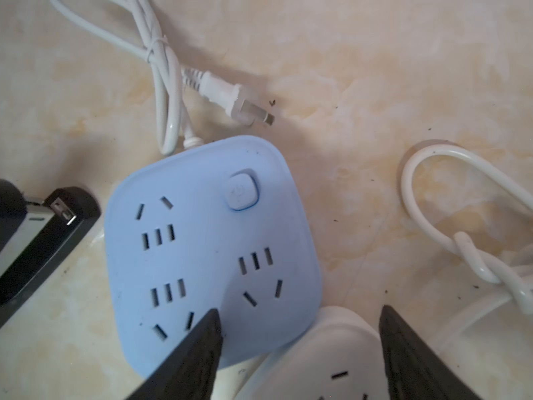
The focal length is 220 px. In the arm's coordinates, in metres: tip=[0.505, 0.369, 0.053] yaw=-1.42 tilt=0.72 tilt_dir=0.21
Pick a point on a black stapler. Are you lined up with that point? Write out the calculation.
Black stapler: at (48, 244)
Where the gripper would land if it went straight down: (296, 318)
Gap right in the image: about -0.146 m
Gap up in the image: about 0.032 m
Image right, in the arm's axes = (cos(yaw), sin(yaw)) = (cos(-1.42), sin(-1.42)) = (0.150, -0.989)
Image up, in the arm's axes = (-sin(yaw), cos(yaw)) = (0.989, 0.150)
Move = gap right * image right + gap up * image up = -0.146 * (0.150, -0.989) + 0.032 * (0.989, 0.150) = (0.010, 0.149) m
Goal = tip + move = (0.505, 0.369) + (0.010, 0.149) = (0.515, 0.518) m
Distance to move = sqrt(0.010^2 + 0.149^2) = 0.149 m
Lined up (within 0.02 m)? 0.149 >= 0.02, so no
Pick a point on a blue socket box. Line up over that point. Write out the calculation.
Blue socket box: at (209, 242)
Where the gripper would land if it went straight down: (296, 318)
Gap right in the image: about -0.041 m
Gap up in the image: about 0.031 m
Image right, in the arm's axes = (cos(yaw), sin(yaw)) = (cos(-1.42), sin(-1.42)) = (0.150, -0.989)
Image up, in the arm's axes = (-sin(yaw), cos(yaw)) = (0.989, 0.150)
Move = gap right * image right + gap up * image up = -0.041 * (0.150, -0.989) + 0.031 * (0.989, 0.150) = (0.025, 0.045) m
Goal = tip + move = (0.505, 0.369) + (0.025, 0.045) = (0.530, 0.414) m
Distance to move = sqrt(0.025^2 + 0.045^2) = 0.051 m
Lined up to begin with (within 0.02 m)? 0.051 >= 0.02, so no
